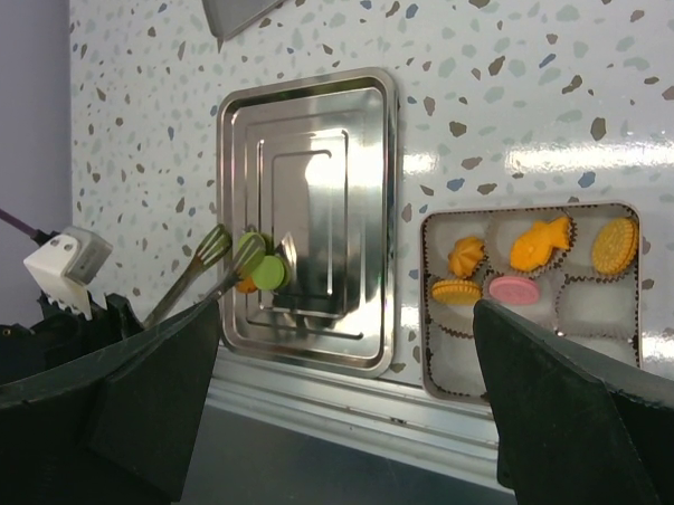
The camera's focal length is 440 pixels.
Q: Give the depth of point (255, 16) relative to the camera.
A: Roughly 56.4cm.
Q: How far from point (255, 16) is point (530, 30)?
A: Roughly 33.9cm.
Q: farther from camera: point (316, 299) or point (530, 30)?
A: Point (316, 299).
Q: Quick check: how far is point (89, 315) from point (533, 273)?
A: Roughly 39.6cm.
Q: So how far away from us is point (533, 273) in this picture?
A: Roughly 39.2cm.
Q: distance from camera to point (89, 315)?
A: Roughly 38.7cm.
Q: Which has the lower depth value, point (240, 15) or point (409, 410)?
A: Point (409, 410).
